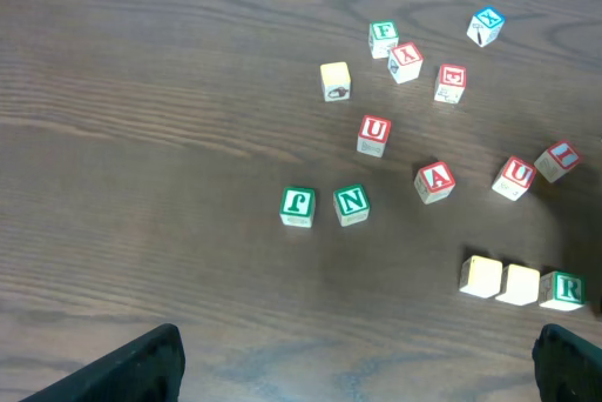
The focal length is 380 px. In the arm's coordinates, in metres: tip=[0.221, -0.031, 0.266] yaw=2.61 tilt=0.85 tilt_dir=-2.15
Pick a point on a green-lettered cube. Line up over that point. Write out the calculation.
Green-lettered cube: at (299, 199)
Where the gripper would land: (333, 364)
Error right in the image: about -0.038 m
Error up in the image: about 0.150 m
Image right, in the arm's axes = (cos(yaw), sin(yaw)) = (cos(2.61), sin(2.61)) = (-0.862, 0.507)
Image up, in the arm's axes = (-sin(yaw), cos(yaw)) = (-0.507, -0.862)
Move = error right * image right + error up * image up = -0.038 * (-0.862, 0.507) + 0.150 * (-0.507, -0.862) = (-0.043, -0.149) m
New position = tip + move = (0.221, -0.031) + (-0.043, -0.149) = (0.178, -0.180) m
Distance to move = sqrt((-0.043)^2 + (-0.149)^2) = 0.155 m
Lined up before moving (within 0.02 m)? 0.155 >= 0.02, so no
